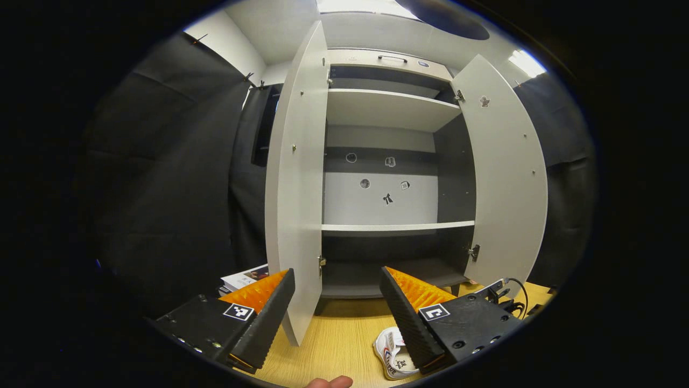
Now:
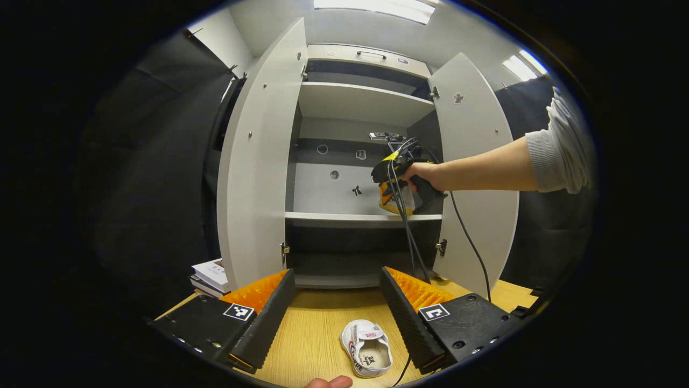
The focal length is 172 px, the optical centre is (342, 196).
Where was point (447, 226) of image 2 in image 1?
[479, 232]
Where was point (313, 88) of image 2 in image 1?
[338, 95]
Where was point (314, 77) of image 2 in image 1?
[338, 83]
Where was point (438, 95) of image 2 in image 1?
[464, 98]
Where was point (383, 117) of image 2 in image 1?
[409, 122]
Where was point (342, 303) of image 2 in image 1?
[375, 311]
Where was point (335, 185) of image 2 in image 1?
[365, 194]
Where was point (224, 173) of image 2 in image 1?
[272, 192]
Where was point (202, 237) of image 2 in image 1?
[229, 248]
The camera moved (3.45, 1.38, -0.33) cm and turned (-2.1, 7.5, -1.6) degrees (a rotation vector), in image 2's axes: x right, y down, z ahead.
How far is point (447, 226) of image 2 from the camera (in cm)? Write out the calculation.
In image 1: (479, 232)
Lens distortion: too large to triangulate
Depth ≈ 40.5 cm
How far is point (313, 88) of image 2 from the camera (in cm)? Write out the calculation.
In image 1: (338, 95)
Lens distortion: too large to triangulate
Depth ≈ 43.8 cm
